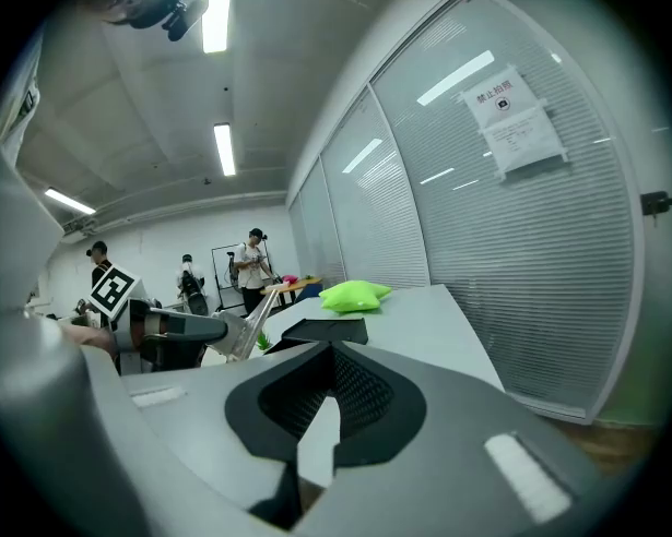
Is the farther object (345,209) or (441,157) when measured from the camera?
(345,209)

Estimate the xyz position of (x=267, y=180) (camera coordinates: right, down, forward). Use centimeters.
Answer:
(-157.0, -199.5, 332.7)

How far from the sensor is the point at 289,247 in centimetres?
377.1

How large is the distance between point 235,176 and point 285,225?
1598mm

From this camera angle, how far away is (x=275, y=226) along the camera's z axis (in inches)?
144.72

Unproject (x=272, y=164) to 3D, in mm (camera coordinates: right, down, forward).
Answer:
(-1361, -2229, 3050)

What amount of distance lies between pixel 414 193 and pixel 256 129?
293.9 cm

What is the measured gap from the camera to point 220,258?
3.153 m

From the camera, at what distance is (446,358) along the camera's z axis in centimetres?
32.0

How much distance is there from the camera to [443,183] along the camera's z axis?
74.6 cm

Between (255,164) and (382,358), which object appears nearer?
(382,358)

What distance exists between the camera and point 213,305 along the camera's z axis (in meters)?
3.101

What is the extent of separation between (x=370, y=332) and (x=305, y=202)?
8.355 feet

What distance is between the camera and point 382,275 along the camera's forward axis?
4.492ft

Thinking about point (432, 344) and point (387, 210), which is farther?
point (387, 210)

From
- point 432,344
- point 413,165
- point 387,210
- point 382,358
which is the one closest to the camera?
point 382,358

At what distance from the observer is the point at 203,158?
2.264 meters

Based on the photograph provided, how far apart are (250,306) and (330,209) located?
5.809 feet

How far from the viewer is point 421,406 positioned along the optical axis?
0.043m

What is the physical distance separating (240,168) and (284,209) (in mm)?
1343

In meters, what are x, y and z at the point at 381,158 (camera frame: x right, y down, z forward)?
(0.341, -0.815, 1.065)

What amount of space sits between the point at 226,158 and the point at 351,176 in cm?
210.1

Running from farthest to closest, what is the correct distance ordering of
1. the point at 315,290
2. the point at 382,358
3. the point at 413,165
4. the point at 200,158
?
1. the point at 200,158
2. the point at 315,290
3. the point at 413,165
4. the point at 382,358
